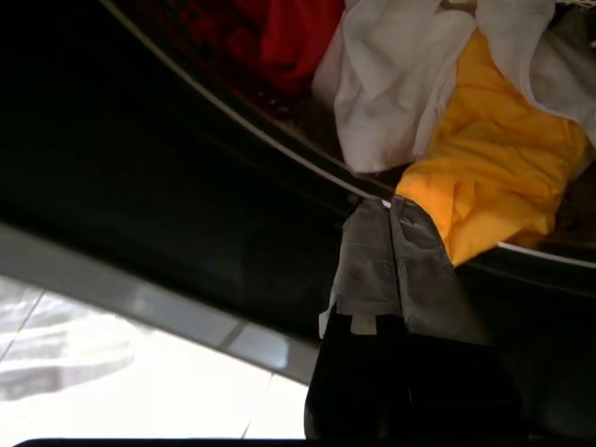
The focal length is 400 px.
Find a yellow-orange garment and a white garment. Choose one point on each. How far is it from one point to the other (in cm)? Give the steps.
Yellow-orange garment: at (487, 182), depth ≈ 23.4 cm
White garment: at (385, 73), depth ≈ 24.7 cm
Difference in the image plane ≈ 9.0 cm
Depth difference = 24.7 - 23.4 = 1.3 cm
Straight-line distance = √(difference in the image plane² + depth difference²) = √(9.0² + 1.3²) = 9.1 cm
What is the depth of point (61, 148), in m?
0.164
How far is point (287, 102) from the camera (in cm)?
26.5
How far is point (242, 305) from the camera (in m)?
0.216
